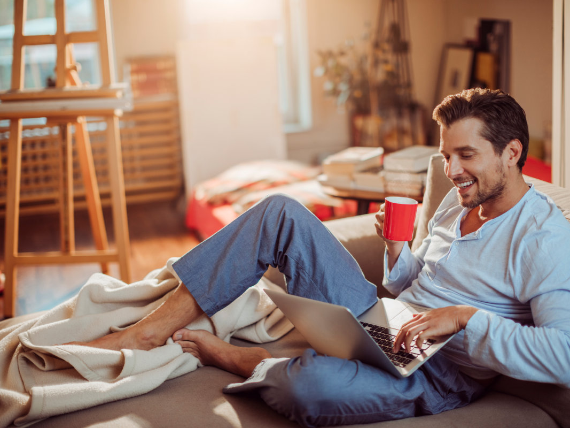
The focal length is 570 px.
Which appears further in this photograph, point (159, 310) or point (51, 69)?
point (51, 69)

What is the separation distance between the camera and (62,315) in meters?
1.67

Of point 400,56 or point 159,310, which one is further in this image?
point 400,56

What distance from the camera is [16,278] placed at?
124 inches

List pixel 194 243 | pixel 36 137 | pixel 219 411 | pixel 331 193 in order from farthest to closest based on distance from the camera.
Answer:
pixel 36 137 → pixel 194 243 → pixel 331 193 → pixel 219 411

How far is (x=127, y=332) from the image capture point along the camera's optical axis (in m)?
1.54

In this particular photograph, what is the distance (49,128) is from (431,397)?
12.8ft

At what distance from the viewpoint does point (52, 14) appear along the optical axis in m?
4.49

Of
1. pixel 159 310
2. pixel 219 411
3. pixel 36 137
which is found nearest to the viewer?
pixel 219 411

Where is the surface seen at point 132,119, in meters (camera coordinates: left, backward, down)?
(1.19, -4.49, -0.74)

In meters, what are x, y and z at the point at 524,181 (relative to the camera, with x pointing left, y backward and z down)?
(-0.58, -1.39, -0.08)

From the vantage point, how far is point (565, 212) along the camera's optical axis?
4.63 feet

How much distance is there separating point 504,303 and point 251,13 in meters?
4.16

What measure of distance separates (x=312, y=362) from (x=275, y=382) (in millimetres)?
95

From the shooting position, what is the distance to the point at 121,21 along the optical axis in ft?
14.8

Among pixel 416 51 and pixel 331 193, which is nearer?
pixel 331 193

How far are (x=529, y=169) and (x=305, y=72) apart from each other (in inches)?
93.2

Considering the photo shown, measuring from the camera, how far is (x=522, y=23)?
397cm

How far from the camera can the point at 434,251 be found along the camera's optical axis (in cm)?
156

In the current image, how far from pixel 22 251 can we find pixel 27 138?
3.78 feet

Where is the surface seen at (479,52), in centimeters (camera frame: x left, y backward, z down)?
(-152, -443, -125)

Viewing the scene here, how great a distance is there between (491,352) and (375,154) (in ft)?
4.72

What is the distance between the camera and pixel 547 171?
3.26 m
